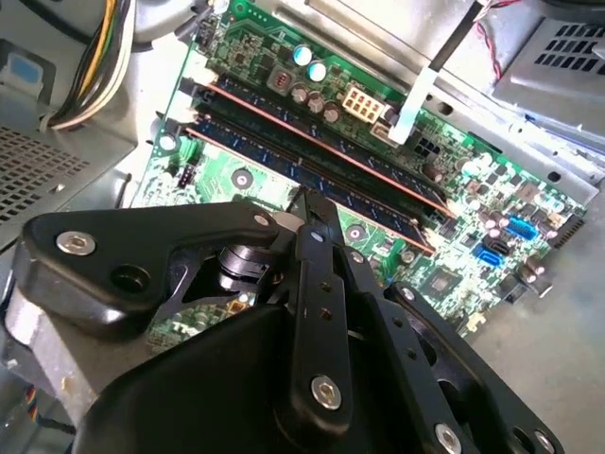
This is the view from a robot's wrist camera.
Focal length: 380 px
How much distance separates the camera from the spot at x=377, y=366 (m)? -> approximately 0.081 m
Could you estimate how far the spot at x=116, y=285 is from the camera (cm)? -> approximately 6.7 cm
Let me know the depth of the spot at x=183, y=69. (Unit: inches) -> approximately 7.2 in
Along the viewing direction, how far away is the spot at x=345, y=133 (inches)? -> approximately 7.8 in
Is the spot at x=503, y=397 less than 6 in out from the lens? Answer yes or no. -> yes
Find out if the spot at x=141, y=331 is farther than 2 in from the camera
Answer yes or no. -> yes
